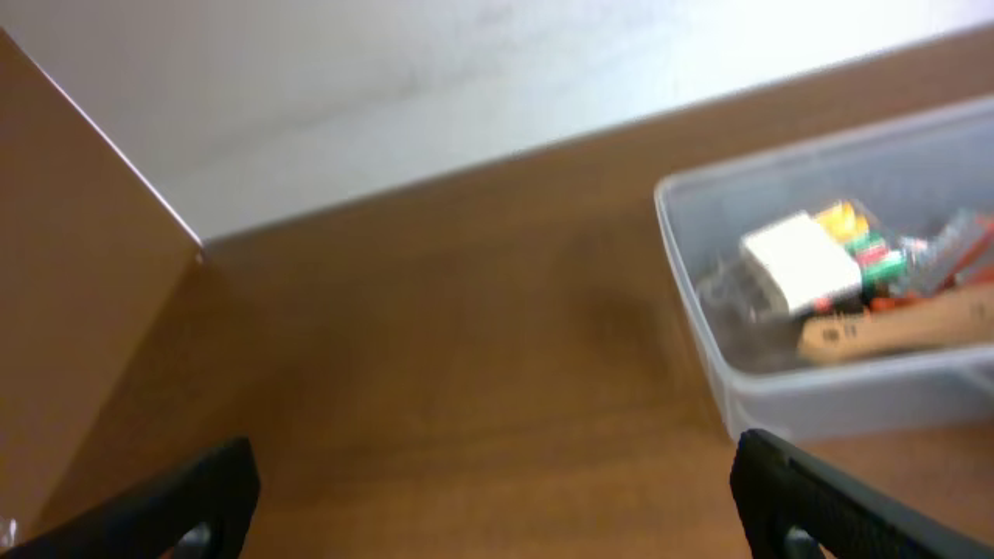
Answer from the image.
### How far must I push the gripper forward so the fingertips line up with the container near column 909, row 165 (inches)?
~11.8 in

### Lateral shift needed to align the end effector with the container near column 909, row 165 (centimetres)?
right by 30.4 cm

